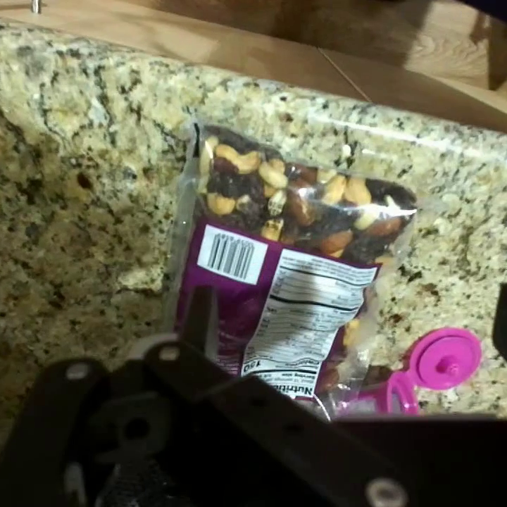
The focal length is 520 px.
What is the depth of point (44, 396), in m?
0.101
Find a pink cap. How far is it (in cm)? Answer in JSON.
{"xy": [445, 358], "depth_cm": 37.0}
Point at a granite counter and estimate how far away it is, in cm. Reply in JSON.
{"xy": [20, 211], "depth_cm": 31.9}
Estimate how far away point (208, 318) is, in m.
0.138
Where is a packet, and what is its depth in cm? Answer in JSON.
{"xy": [301, 282], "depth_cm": 28.8}
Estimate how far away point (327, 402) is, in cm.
34.6
